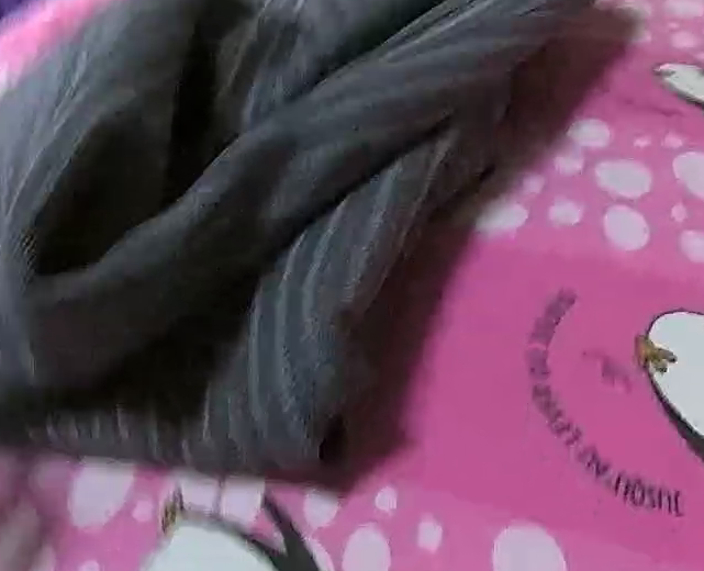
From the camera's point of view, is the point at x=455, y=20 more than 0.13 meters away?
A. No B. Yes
B

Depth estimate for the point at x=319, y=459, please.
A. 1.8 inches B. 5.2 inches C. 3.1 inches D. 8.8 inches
B

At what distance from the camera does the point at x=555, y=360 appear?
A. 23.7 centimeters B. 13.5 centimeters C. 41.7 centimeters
B

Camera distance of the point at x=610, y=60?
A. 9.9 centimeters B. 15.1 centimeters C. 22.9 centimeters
C

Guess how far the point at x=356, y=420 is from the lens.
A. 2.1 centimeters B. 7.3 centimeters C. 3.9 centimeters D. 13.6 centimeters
D

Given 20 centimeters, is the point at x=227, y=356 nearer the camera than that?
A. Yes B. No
A

